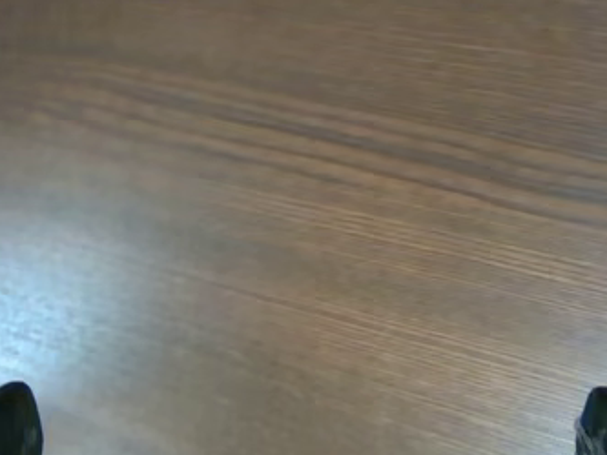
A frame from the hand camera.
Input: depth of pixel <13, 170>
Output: Approx. 35.8 centimetres.
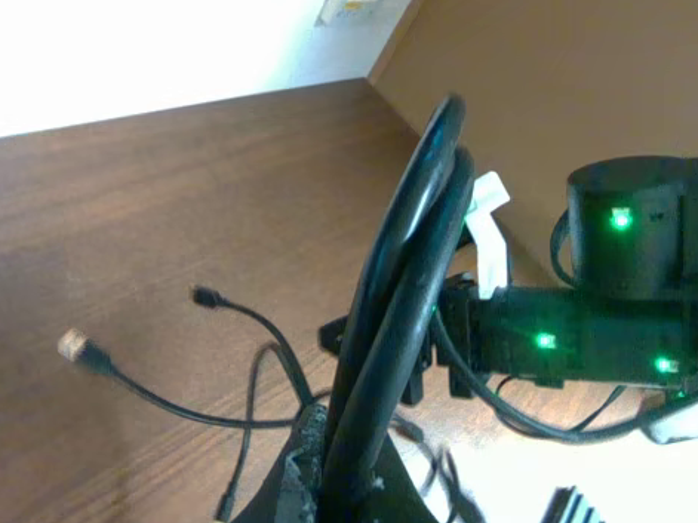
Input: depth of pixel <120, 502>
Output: Approx. 39.6 centimetres.
